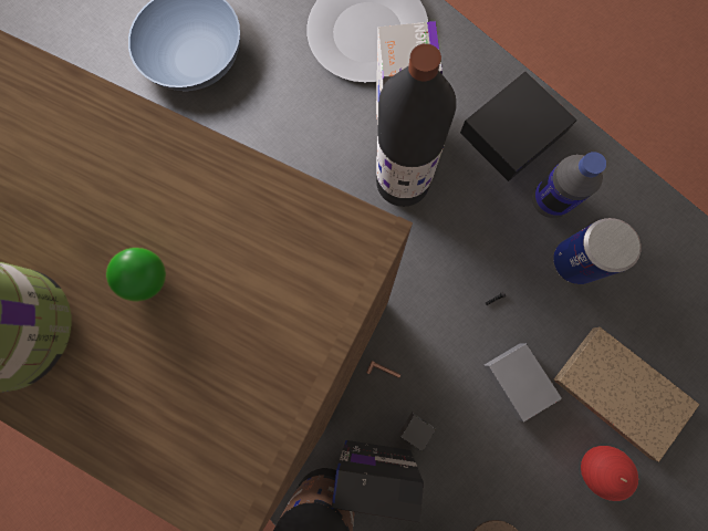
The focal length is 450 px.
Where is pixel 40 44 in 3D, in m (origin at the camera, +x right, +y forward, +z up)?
(-0.571, 0.811, 0.402)

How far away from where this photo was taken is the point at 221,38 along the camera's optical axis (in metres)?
0.787

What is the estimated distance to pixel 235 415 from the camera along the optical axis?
254 mm

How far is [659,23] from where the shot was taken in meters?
1.512

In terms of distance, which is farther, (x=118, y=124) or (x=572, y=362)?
(x=572, y=362)

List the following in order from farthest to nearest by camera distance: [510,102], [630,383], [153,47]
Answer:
[153,47] > [510,102] > [630,383]

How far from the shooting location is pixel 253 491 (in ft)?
0.806

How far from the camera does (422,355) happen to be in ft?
2.217

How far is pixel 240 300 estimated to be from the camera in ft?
0.876

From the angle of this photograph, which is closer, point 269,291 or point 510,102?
point 269,291

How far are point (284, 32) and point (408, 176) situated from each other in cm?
40.5

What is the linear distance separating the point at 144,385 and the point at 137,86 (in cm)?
70.2

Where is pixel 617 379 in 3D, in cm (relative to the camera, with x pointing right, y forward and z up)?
(37.7, 63.6, -16.4)

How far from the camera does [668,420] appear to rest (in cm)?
62.3

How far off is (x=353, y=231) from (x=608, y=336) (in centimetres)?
54.3

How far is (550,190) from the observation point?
64.9cm

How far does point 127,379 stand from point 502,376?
51.7 centimetres

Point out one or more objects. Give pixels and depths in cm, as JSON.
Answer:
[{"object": "box", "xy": [626, 393], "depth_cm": 63.2}, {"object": "plate", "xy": [355, 32], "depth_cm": 78.5}, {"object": "bottle", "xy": [413, 127], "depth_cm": 48.6}]
